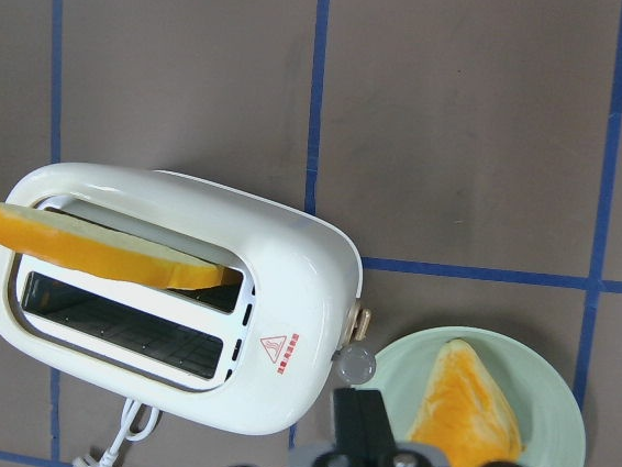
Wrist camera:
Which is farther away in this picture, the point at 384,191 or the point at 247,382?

point at 384,191

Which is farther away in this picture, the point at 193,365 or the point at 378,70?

point at 378,70

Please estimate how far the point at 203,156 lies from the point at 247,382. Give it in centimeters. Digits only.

23.3

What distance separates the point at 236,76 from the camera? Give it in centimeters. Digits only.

44.4

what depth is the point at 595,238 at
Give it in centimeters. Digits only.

40.8

